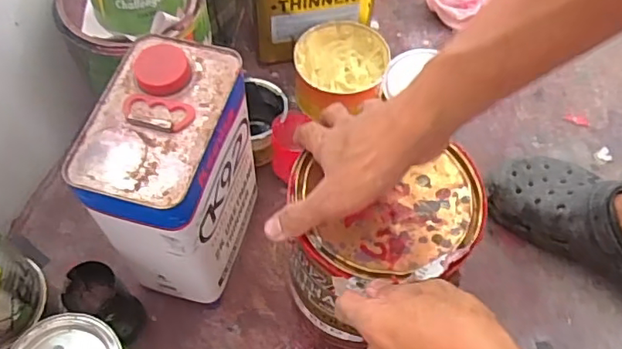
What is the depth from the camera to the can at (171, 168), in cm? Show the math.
Edge pixels: (161, 37), (161, 293)
Physical size across the view ≈ 25.4 cm
Apparent size = 293 - 37 = 256 px
Focal length ≈ 560 px
Depth = focal length × physical size / apparent size = 560 × 25.4 / 256 = 55.6 cm
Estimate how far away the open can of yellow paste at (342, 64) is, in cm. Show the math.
Edge pixels: (352, 21), (352, 111)
Physical size across the view ≈ 12.1 cm
Apparent size = 111 - 21 = 90 px
Depth = focal length × physical size / apparent size = 560 × 12.1 / 90 = 75.3 cm
